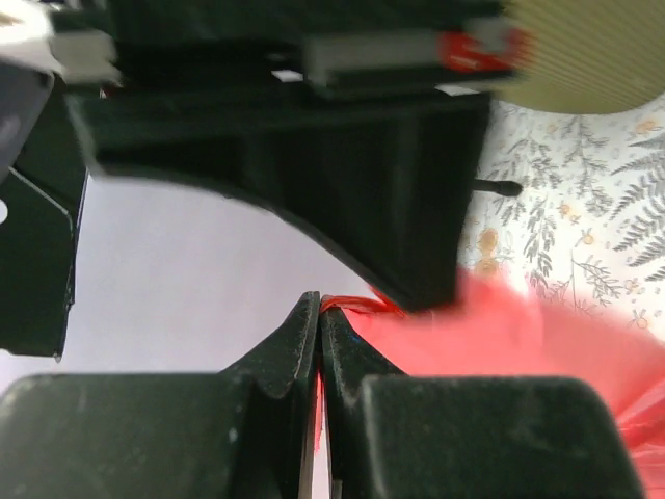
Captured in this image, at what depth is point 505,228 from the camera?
1.573 feet

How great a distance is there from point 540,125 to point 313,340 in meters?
0.464

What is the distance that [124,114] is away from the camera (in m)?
0.079

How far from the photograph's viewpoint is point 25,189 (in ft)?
1.051

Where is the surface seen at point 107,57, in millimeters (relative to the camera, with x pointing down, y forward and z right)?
(-33, 68, -37)

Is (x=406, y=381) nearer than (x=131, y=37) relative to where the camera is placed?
Yes

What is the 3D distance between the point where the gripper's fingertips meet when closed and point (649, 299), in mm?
331

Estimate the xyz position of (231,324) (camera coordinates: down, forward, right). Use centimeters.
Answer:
(10.0, 57.0, -13.0)

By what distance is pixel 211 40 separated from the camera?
72mm

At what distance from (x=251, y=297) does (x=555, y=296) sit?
0.380 m

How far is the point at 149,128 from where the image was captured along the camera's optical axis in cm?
8.1

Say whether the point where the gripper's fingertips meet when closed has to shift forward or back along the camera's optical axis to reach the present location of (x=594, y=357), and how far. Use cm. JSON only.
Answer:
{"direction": "forward", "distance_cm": 20.9}

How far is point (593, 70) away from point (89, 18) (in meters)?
0.378

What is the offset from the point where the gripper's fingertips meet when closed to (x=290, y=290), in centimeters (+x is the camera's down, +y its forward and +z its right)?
(3.7, 45.6, -4.9)

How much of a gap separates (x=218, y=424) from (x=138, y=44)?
66mm

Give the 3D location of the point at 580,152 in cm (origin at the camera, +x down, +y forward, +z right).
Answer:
(-10.2, 40.8, 25.9)

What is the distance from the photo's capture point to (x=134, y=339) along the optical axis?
0.520m

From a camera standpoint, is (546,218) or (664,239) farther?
(546,218)

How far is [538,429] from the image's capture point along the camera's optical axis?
31mm

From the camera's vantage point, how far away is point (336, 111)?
9.1cm

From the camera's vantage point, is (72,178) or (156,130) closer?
(156,130)

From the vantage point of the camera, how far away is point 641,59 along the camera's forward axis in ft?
1.047

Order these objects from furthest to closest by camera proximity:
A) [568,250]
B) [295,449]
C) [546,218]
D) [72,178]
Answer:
[546,218], [568,250], [72,178], [295,449]

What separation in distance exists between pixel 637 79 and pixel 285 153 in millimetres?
377

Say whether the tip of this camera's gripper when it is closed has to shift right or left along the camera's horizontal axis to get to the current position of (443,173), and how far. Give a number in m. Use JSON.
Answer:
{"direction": "right", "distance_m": 0.035}

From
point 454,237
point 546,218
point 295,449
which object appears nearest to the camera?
point 295,449

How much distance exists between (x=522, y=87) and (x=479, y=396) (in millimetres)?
406
